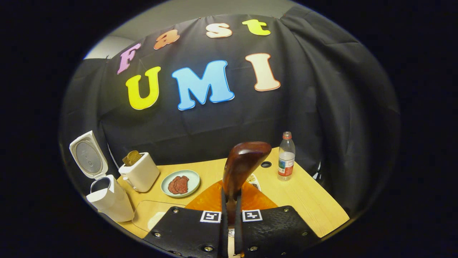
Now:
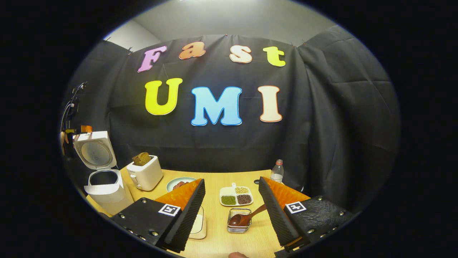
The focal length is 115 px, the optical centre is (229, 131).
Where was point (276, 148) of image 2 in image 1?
[281, 120]
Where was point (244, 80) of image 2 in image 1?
[228, 52]
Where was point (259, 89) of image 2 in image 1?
[247, 58]
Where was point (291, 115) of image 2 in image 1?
[290, 81]
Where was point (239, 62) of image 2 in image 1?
[218, 37]
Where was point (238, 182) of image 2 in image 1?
hidden
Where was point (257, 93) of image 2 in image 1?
[245, 63]
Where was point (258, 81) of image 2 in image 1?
[244, 51]
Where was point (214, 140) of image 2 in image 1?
[207, 122]
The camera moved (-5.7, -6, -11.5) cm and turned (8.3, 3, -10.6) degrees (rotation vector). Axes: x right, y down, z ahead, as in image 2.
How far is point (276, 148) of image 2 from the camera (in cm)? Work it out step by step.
In image 1: (281, 120)
Lens distortion: too large to triangulate
Estimated depth: about 79.7 cm
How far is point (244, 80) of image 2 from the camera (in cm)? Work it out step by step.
In image 1: (228, 52)
Lens distortion: too large to triangulate
Estimated depth: about 76.5 cm
